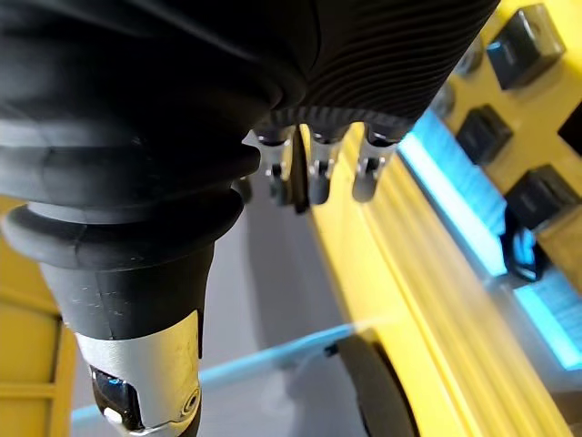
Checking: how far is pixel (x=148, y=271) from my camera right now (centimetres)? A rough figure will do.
7 cm
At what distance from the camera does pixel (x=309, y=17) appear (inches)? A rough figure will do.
2 in
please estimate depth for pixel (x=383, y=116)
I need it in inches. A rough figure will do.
4 in
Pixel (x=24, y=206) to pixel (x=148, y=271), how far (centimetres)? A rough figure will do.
3 cm
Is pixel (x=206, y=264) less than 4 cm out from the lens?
no
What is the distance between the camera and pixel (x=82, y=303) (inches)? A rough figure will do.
3 in
